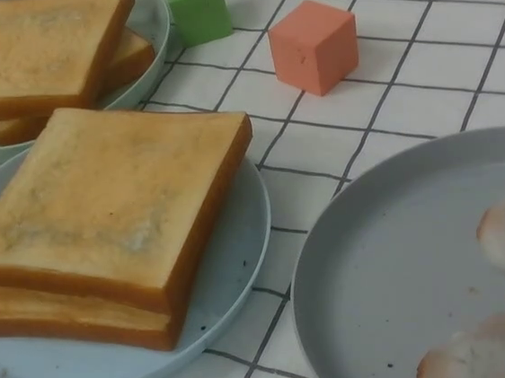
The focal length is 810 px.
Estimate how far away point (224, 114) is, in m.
0.412
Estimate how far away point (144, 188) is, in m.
0.395
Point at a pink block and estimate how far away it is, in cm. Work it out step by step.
Position in the image: (314, 33)
Opposite edges: (269, 34), (358, 60)
Apparent size = √((358 - 269)² + (60 - 34)²) = 93 px
Real size ≈ 5.4 cm
Distance = focal length · real size / apparent size = 810 · 5.4 / 93 = 47.0 cm
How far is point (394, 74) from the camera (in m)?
0.470
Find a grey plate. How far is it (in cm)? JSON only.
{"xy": [399, 285], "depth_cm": 37.2}
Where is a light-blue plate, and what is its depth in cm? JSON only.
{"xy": [27, 368], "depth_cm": 39.9}
